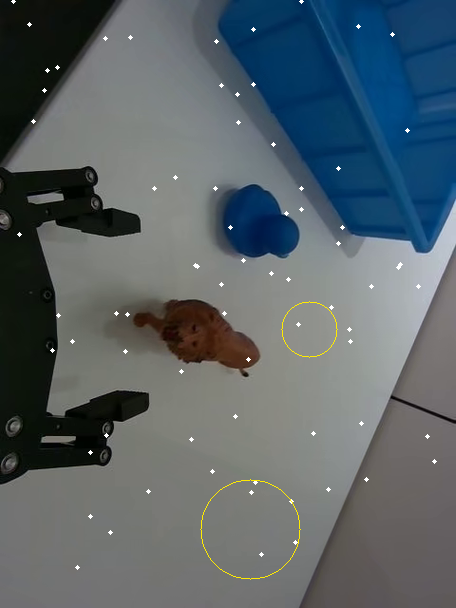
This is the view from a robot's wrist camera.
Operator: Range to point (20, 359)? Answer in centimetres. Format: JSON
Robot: {"result_cm": 10.1}
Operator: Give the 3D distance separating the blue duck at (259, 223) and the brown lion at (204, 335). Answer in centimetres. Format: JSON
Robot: {"result_cm": 9.7}
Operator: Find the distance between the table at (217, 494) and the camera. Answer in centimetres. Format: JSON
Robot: {"result_cm": 31.1}
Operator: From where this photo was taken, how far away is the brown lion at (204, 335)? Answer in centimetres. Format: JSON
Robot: {"result_cm": 18.6}
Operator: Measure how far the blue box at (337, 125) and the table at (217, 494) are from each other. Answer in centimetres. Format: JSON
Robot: {"result_cm": 29.6}
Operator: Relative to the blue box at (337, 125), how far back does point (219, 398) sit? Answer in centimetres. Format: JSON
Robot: {"result_cm": 4.7}
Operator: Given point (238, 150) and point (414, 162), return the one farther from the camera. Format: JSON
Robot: {"result": "point (414, 162)"}
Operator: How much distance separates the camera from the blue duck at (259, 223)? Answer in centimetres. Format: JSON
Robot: {"result_cm": 24.8}
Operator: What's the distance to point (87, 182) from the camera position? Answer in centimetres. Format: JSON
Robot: {"result_cm": 14.4}
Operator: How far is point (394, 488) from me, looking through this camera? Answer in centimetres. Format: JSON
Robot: {"result_cm": 45.6}
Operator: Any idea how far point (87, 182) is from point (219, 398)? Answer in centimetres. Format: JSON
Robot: {"result_cm": 19.6}
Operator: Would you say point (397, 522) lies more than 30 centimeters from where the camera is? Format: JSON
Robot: {"result": true}
